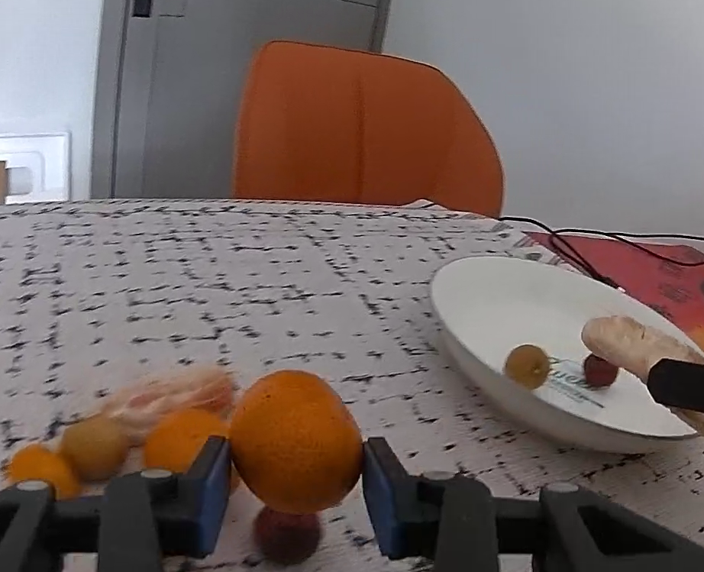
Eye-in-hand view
Looking at this photo, what's the depth of the round orange @ (295, 440) in mm? Answer: Seen from the camera, the round orange @ (295, 440) lies at a depth of 135 millimetres.
Please report how much more distance separates the camera from the spot at pixel (14, 0) than from the spot at pixel (540, 430). Report lengths in mm. Answer: From the camera, the spot at pixel (14, 0) is more distant than the spot at pixel (540, 430) by 945 millimetres.
How far away from the viewer does the spot at pixel (217, 191) sit in mm? Answer: Along the camera's viewing axis, the spot at pixel (217, 191) is 1737 millimetres out.
how about the spot at pixel (119, 117), is it farther than 1900 millimetres from the camera Answer: No.
How far does the spot at pixel (663, 546) lie from the point of view of this shot in mm? Answer: The camera sees the spot at pixel (663, 546) at a depth of 71 millimetres.
How far away from the viewer does the spot at pixel (693, 413) sit in mm? Answer: The spot at pixel (693, 413) has a depth from the camera of 196 millimetres.
